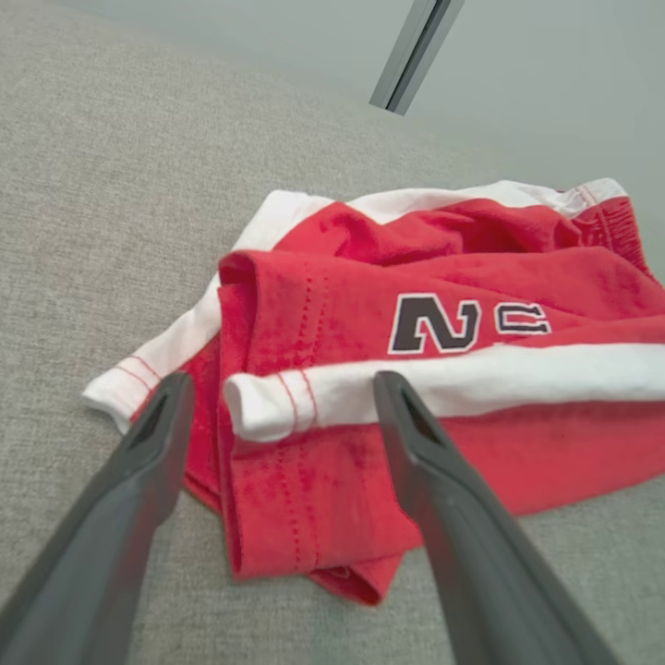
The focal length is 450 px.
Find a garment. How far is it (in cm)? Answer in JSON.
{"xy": [535, 308], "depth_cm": 15.2}
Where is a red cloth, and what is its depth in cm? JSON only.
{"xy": [296, 490], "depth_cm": 11.7}
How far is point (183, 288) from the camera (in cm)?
15.9
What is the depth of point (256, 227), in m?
0.156
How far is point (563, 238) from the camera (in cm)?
22.0
